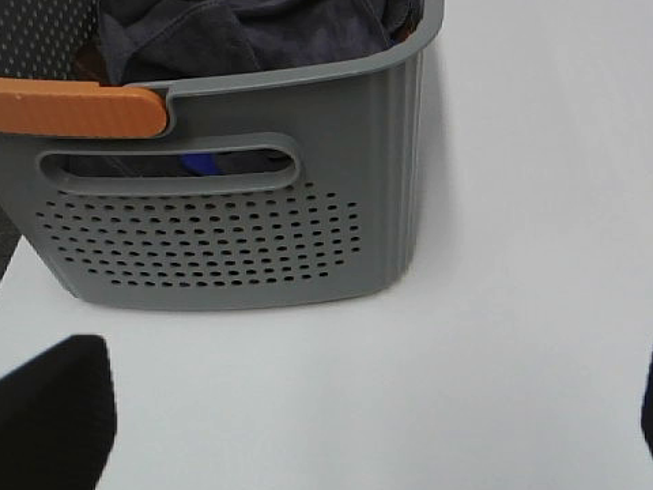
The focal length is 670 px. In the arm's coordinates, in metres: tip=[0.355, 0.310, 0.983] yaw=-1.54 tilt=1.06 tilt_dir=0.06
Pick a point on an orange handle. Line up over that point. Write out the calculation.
Orange handle: pixel (59, 110)
Going straight down, the gripper lands: below the image
Offset right in the image ~ -0.135 m
Offset up in the image ~ 0.154 m
Image right, in the arm's axes = (cos(yaw), sin(yaw)) = (cos(-1.54), sin(-1.54)) = (0.031, -1.000)
Image up, in the arm's axes = (-sin(yaw), cos(yaw)) = (1.000, 0.031)
Move = offset right * image right + offset up * image up = -0.135 * (0.031, -1.000) + 0.154 * (1.000, 0.031) = (0.150, 0.140) m
New position = tip + move = (0.355, 0.310) + (0.150, 0.140) = (0.505, 0.450) m
Distance to move = sqrt(0.150**2 + 0.140**2) = 0.205 m
Lined up before moving (within 0.02 m)? 0.205 >= 0.02, so no
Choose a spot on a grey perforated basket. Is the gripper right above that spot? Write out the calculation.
Grey perforated basket: pixel (236, 236)
Going straight down, the gripper lands: below the image
Offset right in the image ~ -0.083 m
Offset up in the image ~ 0.164 m
Image right, in the arm's axes = (cos(yaw), sin(yaw)) = (cos(-1.54), sin(-1.54)) = (0.031, -1.000)
Image up, in the arm's axes = (-sin(yaw), cos(yaw)) = (1.000, 0.031)
Move = offset right * image right + offset up * image up = -0.083 * (0.031, -1.000) + 0.164 * (1.000, 0.031) = (0.161, 0.088) m
New position = tip + move = (0.355, 0.310) + (0.161, 0.088) = (0.516, 0.398) m
Distance to move = sqrt(0.161**2 + 0.088**2) = 0.183 m
Lined up (within 0.02 m)? 0.183 >= 0.02, so no
